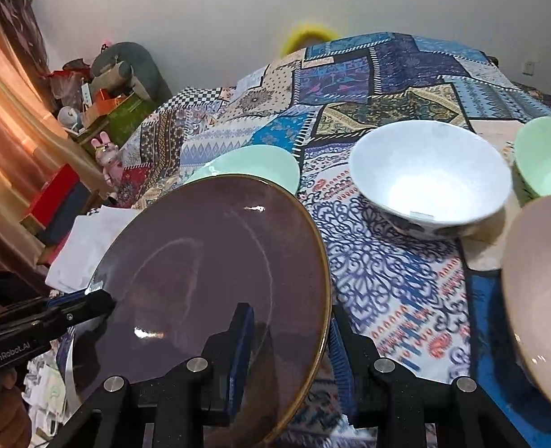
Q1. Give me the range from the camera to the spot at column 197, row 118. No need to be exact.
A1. The camera is 0.86 metres from the spot at column 197, row 118.

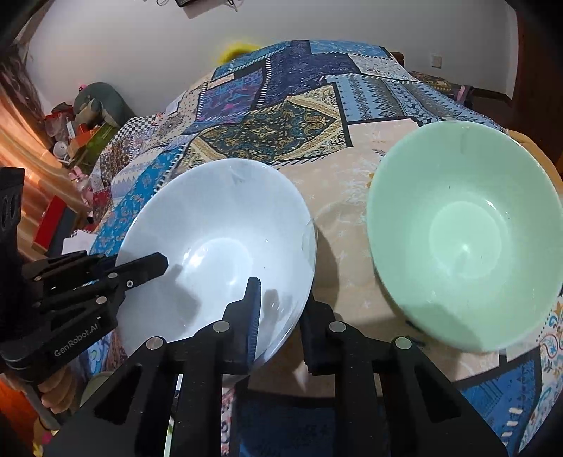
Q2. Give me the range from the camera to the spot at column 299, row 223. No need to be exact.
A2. The camera is 0.11 metres from the spot at column 299, row 223.

